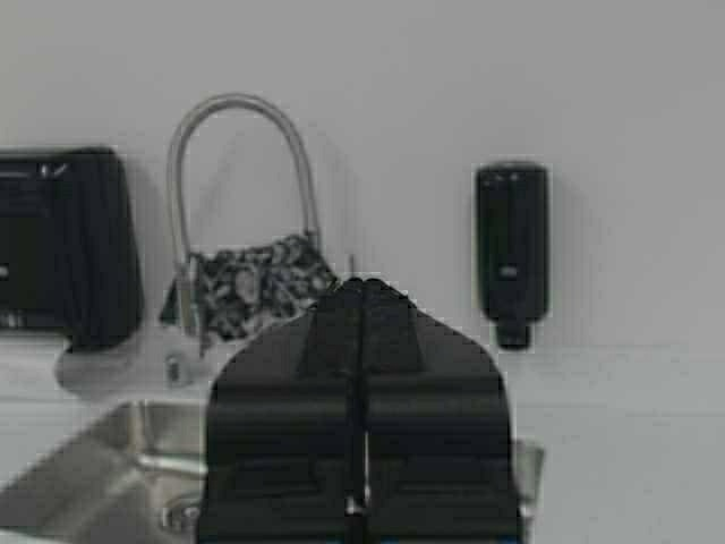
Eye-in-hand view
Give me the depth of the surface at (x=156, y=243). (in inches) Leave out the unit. 49.8
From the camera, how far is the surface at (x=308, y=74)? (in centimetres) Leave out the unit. 110.0
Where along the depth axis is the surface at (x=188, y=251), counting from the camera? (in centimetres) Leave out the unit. 101.3
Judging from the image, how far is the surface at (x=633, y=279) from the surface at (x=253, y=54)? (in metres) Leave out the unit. 0.661
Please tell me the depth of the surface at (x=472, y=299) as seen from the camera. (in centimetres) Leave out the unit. 110.5
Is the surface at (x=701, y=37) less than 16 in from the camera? No
